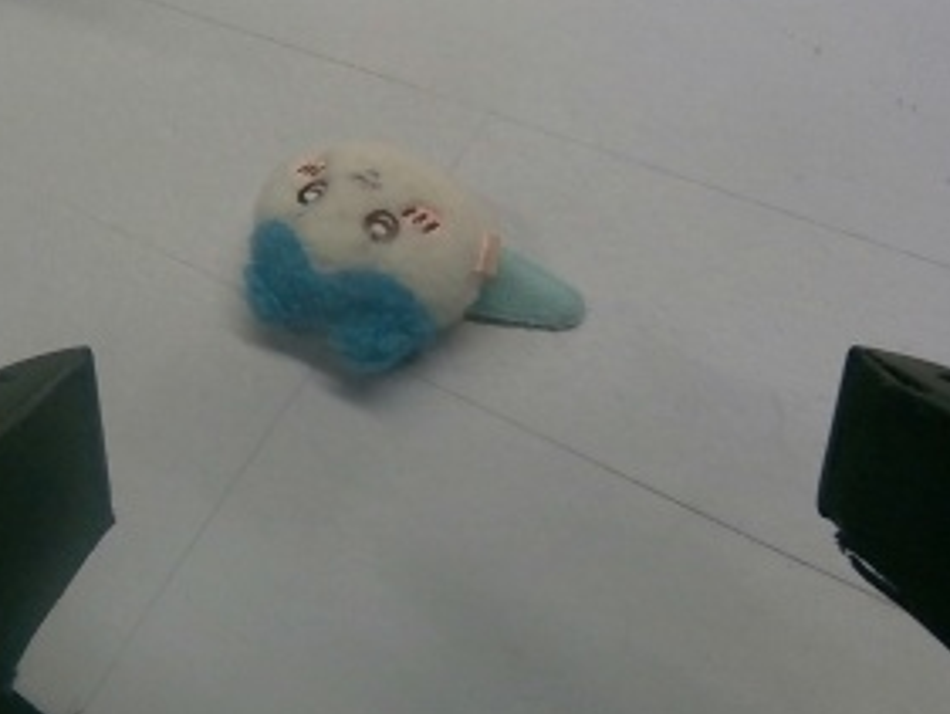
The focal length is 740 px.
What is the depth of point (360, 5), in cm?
26.7
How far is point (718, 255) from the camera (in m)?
0.201
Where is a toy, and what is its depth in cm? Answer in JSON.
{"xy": [390, 258], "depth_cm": 17.3}
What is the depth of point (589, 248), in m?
0.205
